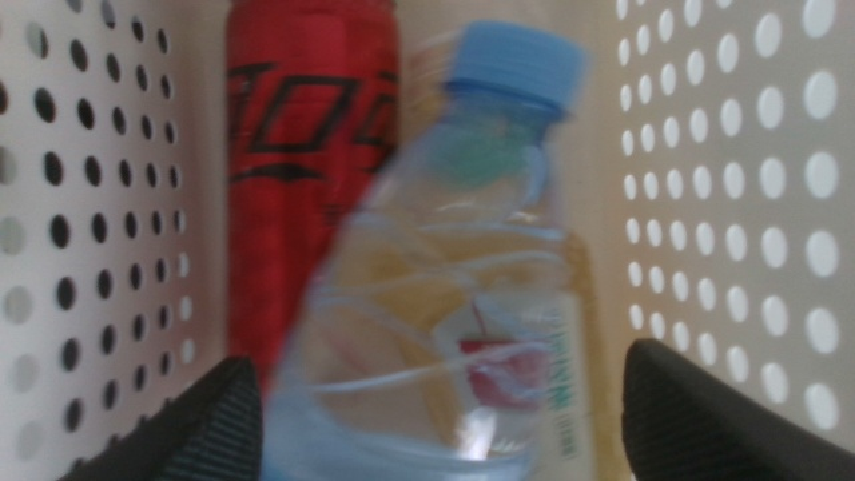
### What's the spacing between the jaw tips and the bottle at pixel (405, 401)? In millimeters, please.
54 millimeters.

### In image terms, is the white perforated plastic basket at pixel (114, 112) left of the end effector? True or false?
True.

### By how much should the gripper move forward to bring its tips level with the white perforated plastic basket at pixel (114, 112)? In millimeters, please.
59 millimeters.

